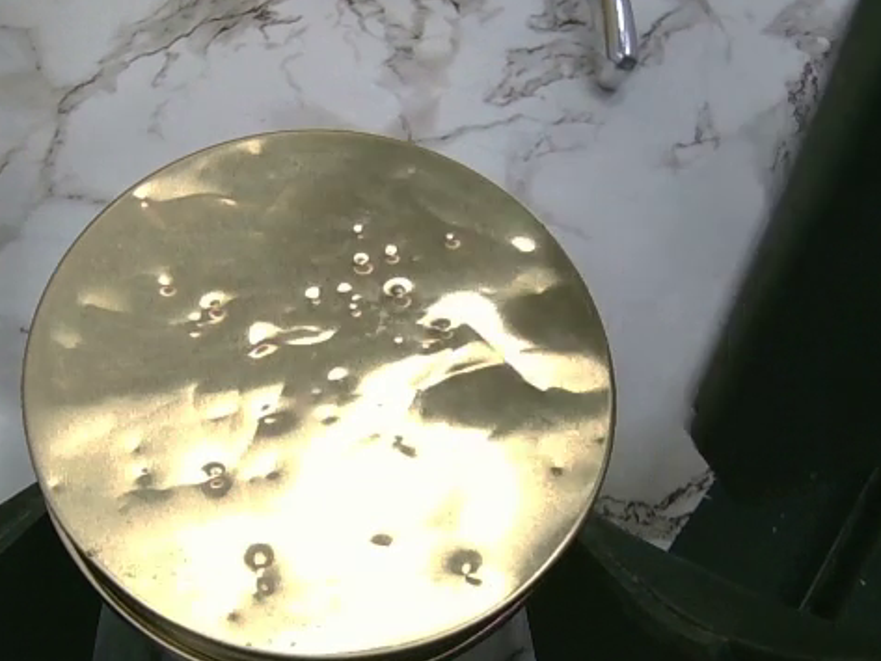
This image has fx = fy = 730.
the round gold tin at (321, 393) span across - 8 cm.
